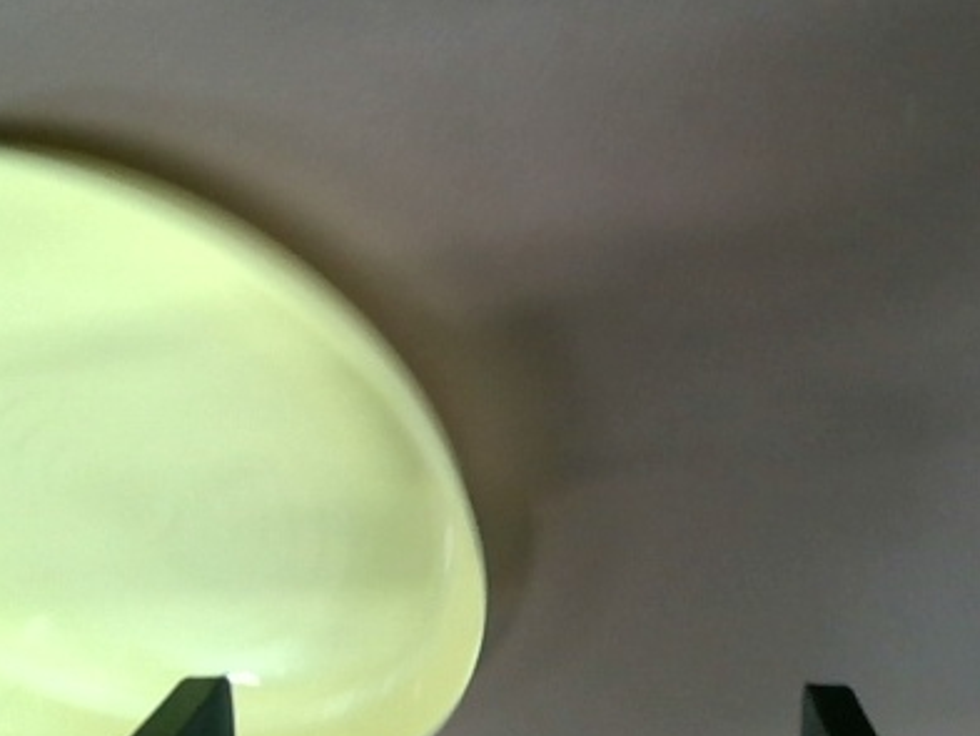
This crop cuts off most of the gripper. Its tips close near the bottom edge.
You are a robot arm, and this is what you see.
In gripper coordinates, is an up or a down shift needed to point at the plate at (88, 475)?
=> up
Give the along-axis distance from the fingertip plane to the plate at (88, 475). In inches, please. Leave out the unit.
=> 2.5
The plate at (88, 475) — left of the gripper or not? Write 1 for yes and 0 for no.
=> 1
